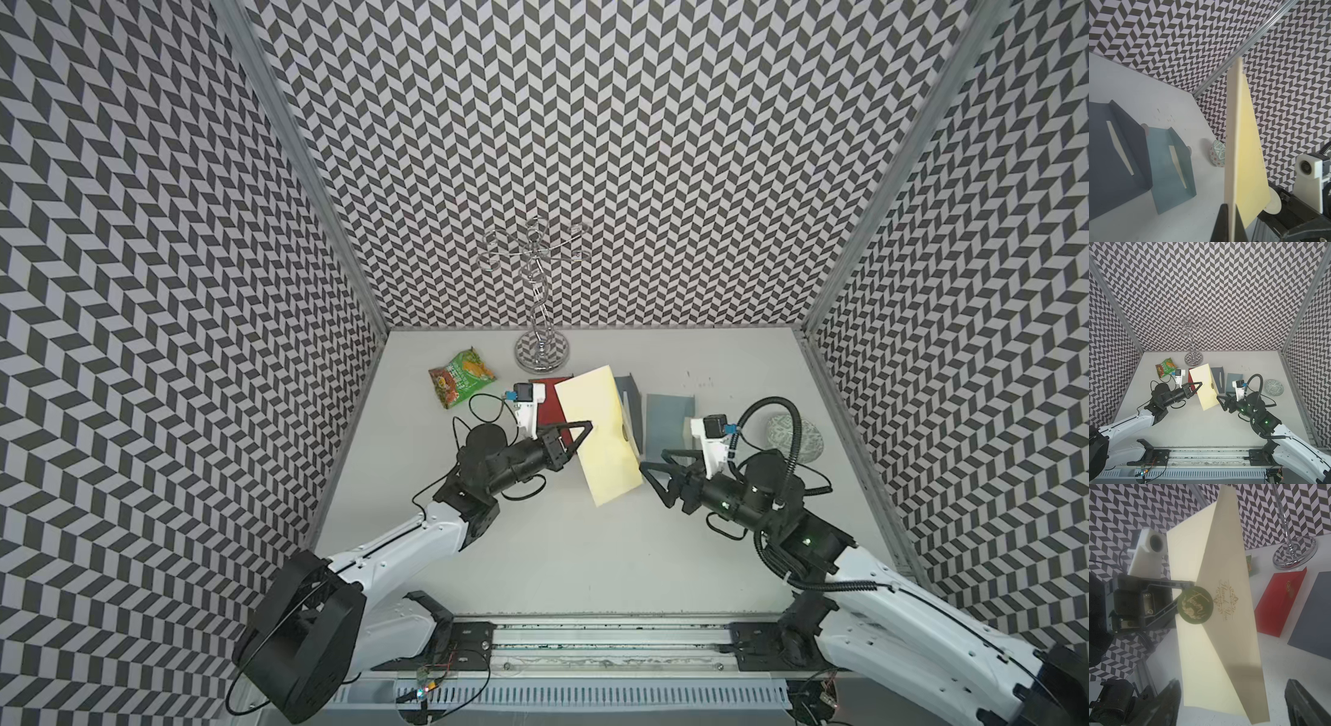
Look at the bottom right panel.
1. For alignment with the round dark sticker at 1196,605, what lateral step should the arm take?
1.1 inches to the left
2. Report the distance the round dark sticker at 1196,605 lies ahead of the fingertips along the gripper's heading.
About 1.9 inches
